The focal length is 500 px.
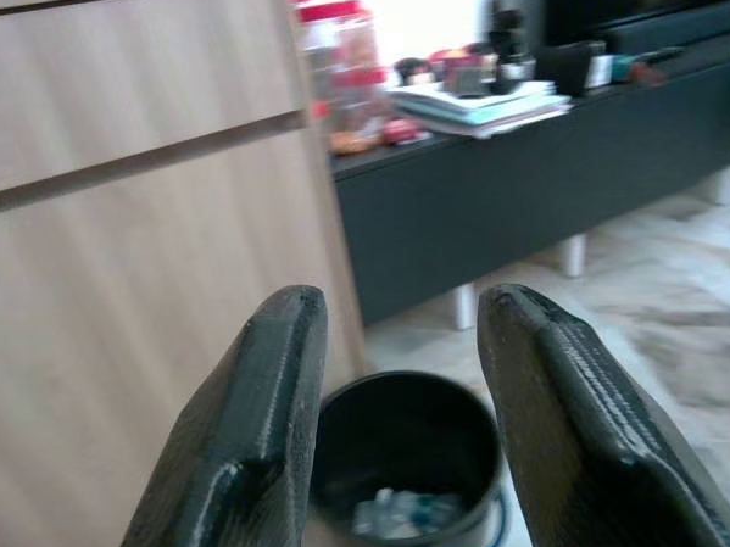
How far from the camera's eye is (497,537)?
673mm

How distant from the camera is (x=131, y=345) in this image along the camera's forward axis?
24.72 inches

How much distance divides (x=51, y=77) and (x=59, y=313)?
26.1 cm

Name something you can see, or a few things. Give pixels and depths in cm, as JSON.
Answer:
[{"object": "crumpled trash", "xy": [395, 513], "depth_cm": 86.0}]

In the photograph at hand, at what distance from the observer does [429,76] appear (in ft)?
3.836

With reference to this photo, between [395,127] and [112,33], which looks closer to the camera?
[112,33]

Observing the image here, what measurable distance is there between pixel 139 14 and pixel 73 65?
3.26 inches

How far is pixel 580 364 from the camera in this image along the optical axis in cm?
6.7

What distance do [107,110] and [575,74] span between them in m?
0.931

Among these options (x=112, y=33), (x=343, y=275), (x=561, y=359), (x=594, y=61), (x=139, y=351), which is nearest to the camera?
(x=561, y=359)

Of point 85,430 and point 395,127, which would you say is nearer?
point 85,430

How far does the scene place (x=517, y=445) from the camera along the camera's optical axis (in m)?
0.081

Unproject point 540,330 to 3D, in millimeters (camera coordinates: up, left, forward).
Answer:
(-9, -27, 75)

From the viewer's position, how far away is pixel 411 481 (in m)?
0.895

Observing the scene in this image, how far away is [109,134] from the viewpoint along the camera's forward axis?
1.715 ft

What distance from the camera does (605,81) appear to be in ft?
3.578

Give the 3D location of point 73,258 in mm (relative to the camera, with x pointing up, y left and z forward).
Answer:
(17, 329, 556)

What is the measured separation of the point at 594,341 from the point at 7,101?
57.6 cm
